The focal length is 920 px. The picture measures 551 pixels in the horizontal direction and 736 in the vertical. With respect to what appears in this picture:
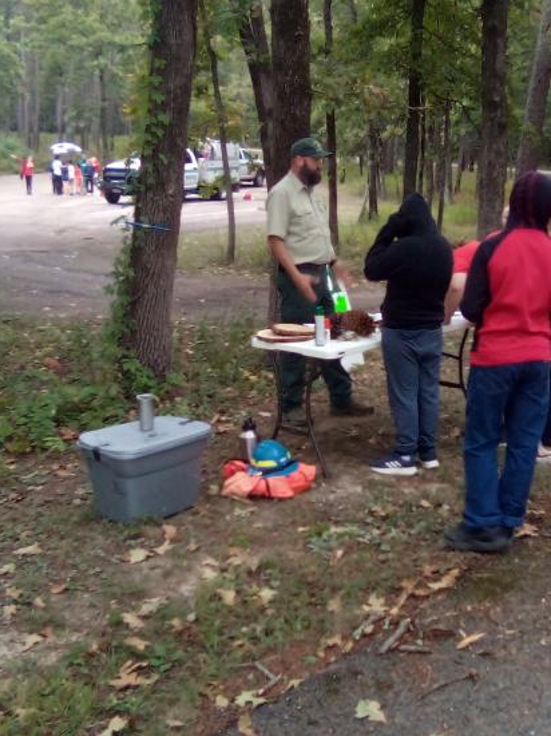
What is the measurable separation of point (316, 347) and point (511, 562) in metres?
1.75

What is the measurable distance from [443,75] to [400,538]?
9.53m

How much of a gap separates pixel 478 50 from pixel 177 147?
7.76 m

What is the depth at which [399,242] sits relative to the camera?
534 cm

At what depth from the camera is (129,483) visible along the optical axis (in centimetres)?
509

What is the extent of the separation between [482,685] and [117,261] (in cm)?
480

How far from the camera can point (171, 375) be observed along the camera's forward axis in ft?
24.7

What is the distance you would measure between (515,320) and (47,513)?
2.95m

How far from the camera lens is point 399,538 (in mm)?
4890

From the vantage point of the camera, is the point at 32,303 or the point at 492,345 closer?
the point at 492,345

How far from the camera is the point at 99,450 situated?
500 centimetres

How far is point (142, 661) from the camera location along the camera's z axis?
392 centimetres

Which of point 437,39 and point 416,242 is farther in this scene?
point 437,39

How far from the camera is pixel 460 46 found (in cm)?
1298

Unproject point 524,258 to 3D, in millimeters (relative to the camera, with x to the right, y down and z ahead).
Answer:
(1211, -530, 4384)

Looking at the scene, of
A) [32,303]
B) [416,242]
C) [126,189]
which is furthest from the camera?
[32,303]

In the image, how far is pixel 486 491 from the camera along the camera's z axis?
182 inches

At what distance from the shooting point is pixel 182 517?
17.4 feet

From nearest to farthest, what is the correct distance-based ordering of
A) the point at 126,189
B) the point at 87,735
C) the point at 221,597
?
the point at 87,735, the point at 221,597, the point at 126,189

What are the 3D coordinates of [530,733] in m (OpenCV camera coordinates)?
(0.92, 1.32, 3.29)

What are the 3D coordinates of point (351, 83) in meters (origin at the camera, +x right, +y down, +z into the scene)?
(0.99, -3.71, 11.89)

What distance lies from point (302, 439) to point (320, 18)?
581 inches

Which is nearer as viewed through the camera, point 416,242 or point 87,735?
point 87,735
